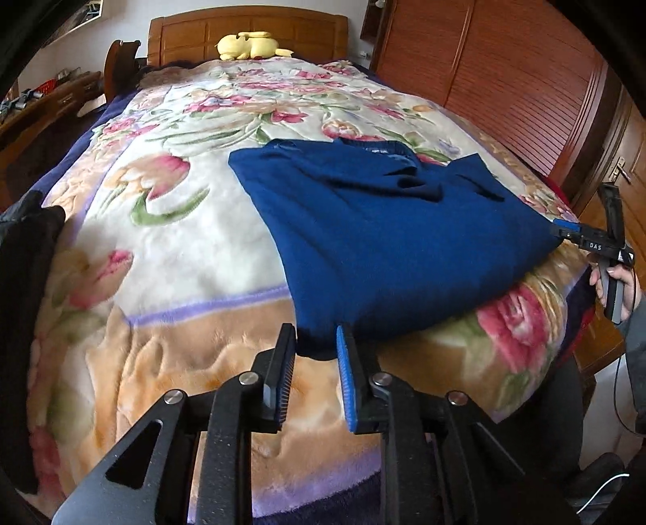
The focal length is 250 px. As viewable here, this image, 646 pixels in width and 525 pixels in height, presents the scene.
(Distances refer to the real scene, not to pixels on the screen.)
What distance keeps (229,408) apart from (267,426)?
0.013m

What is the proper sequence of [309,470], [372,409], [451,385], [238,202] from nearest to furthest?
[372,409] → [309,470] → [451,385] → [238,202]

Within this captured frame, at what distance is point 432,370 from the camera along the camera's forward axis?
0.535ft

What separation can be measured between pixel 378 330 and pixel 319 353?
0.046 metres

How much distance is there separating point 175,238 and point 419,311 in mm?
236

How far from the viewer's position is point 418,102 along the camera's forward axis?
0.727 meters

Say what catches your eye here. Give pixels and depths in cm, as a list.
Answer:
- dark blue garment (387, 238): 20.3 cm
- floral blanket (169, 226): 23.5 cm

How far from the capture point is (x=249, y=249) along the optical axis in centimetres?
22.8

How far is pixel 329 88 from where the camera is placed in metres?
0.769

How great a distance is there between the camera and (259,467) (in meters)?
0.099

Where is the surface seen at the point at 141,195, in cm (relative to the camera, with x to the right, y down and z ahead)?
(-23.7, -10.2, 26.2)

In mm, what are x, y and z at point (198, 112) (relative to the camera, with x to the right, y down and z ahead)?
(-304, -404, 484)

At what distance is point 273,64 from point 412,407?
1567 millimetres

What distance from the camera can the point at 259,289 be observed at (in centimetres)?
20.1

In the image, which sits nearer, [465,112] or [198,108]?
[198,108]

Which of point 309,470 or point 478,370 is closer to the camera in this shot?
point 309,470

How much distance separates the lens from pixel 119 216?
0.771 ft

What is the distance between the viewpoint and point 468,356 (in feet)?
0.568
